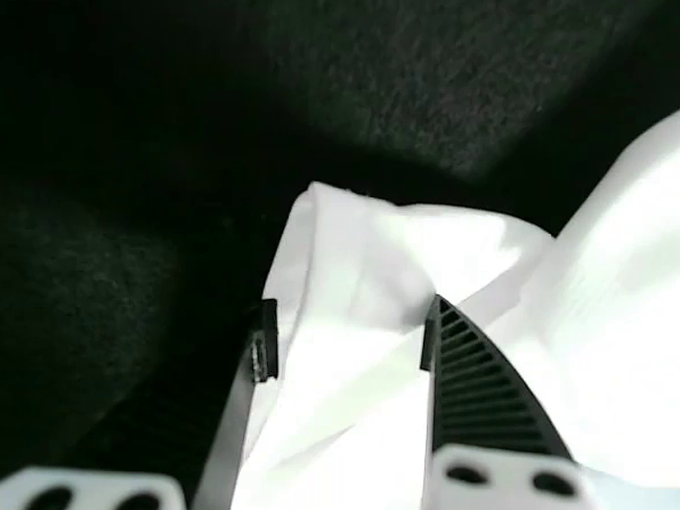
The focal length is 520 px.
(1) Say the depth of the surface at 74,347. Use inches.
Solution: 5.6 in or so.
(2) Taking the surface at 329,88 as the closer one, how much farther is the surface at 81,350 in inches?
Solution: By about 1.0 in.
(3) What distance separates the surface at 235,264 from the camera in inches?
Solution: It's 5.3 in away.
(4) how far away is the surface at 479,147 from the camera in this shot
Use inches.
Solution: The surface at 479,147 sits about 5.0 in away.
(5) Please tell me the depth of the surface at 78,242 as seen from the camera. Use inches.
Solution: Around 5.1 in.
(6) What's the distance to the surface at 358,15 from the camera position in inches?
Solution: Depth: 4.4 in.
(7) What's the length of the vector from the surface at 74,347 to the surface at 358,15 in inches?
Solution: Best guess: 4.5 in.
